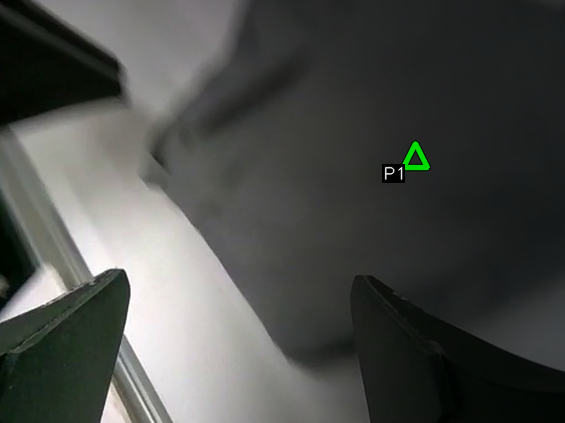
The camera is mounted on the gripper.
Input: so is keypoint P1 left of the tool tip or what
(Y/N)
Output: N
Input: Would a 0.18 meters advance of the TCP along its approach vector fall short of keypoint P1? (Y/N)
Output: N
